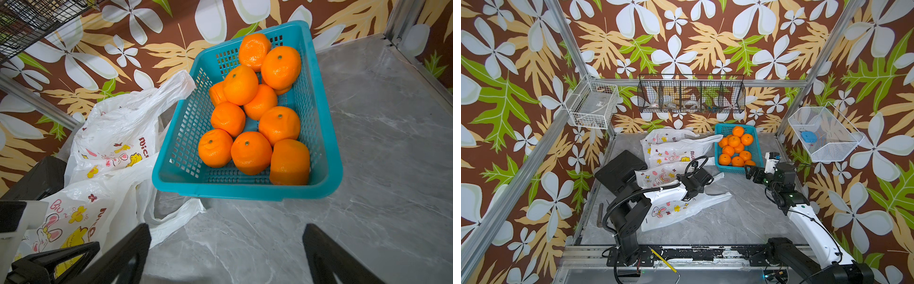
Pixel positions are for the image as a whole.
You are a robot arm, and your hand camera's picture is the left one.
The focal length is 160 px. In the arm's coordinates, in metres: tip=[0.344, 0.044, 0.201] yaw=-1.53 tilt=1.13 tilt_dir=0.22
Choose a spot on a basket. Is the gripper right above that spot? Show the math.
Basket: pixel (245, 191)
Where the gripper would land: (270, 255)
Gap right in the image ≈ -0.008 m
Gap up in the image ≈ 0.054 m
Image right, in the arm's axes = (cos(yaw), sin(yaw)) = (cos(-1.53), sin(-1.53)) = (0.041, -0.999)
Image up, in the arm's axes = (-sin(yaw), cos(yaw)) = (0.999, 0.041)
Move = gap right * image right + gap up * image up = -0.008 * (0.041, -0.999) + 0.054 * (0.999, 0.041) = (0.054, 0.010) m
New position = tip + move = (0.344, 0.044) + (0.054, 0.010) = (0.398, 0.054) m
Distance to move = sqrt(0.054^2 + 0.010^2) = 0.055 m
Lined up (within 0.02 m)? 0.055 >= 0.02, so no
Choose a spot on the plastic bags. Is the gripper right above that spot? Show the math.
Plastic bags: pixel (117, 127)
Where the gripper would land: (270, 255)
Gap right in the image ≈ -0.295 m
Gap up in the image ≈ 0.225 m
Image right, in the arm's axes = (cos(yaw), sin(yaw)) = (cos(-1.53), sin(-1.53)) = (0.041, -0.999)
Image up, in the arm's axes = (-sin(yaw), cos(yaw)) = (0.999, 0.041)
Move = gap right * image right + gap up * image up = -0.295 * (0.041, -0.999) + 0.225 * (0.999, 0.041) = (0.213, 0.304) m
New position = tip + move = (0.344, 0.044) + (0.213, 0.304) = (0.557, 0.348) m
Distance to move = sqrt(0.213^2 + 0.304^2) = 0.371 m
Lined up (within 0.02 m)? 0.371 >= 0.02, so no
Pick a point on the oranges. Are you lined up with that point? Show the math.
Oranges: pixel (250, 110)
Where the gripper would land: (270, 255)
Gap right in the image ≈ 0.003 m
Gap up in the image ≈ 0.236 m
Image right, in the arm's axes = (cos(yaw), sin(yaw)) = (cos(-1.53), sin(-1.53)) = (0.041, -0.999)
Image up, in the arm's axes = (-sin(yaw), cos(yaw)) = (0.999, 0.041)
Move = gap right * image right + gap up * image up = 0.003 * (0.041, -0.999) + 0.236 * (0.999, 0.041) = (0.236, 0.007) m
New position = tip + move = (0.344, 0.044) + (0.236, 0.007) = (0.580, 0.051) m
Distance to move = sqrt(0.236^2 + 0.007^2) = 0.236 m
Lined up (within 0.02 m)? 0.236 >= 0.02, so no
